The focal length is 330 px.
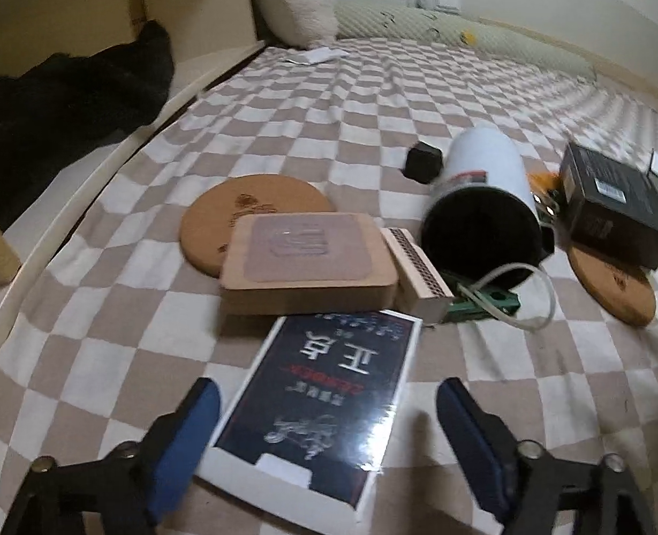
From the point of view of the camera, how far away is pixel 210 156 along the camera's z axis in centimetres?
26.5

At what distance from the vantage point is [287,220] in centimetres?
16.4

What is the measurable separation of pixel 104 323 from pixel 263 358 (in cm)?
10.2

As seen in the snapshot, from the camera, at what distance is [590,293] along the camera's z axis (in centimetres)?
17.6

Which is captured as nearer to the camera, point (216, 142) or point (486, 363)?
point (486, 363)

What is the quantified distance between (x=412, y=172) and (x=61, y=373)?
27.5cm

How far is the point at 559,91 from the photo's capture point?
0.55 metres

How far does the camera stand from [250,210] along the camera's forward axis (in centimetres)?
20.0

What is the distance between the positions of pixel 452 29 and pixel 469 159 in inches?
33.33

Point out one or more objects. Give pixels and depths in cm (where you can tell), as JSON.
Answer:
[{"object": "black box", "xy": [613, 206]}, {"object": "checkered bedspread", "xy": [381, 106], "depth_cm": 35.7}, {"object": "dark blue flat box", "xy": [322, 399], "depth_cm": 10.7}, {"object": "black cube", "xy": [423, 160], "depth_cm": 24.4}, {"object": "white cable", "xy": [484, 300]}, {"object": "striped small box", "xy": [413, 266], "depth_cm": 15.3}]

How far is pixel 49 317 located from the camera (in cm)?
15.0

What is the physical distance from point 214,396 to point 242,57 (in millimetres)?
652

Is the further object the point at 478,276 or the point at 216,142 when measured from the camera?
the point at 216,142

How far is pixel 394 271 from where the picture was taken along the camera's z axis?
0.453 feet

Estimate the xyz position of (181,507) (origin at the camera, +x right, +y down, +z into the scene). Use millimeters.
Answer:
(-55, 88, 89)

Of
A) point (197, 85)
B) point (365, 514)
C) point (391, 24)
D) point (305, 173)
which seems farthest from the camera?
point (391, 24)

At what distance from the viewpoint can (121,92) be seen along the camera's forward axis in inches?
9.22

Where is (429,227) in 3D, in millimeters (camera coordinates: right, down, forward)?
(53, -22, 167)
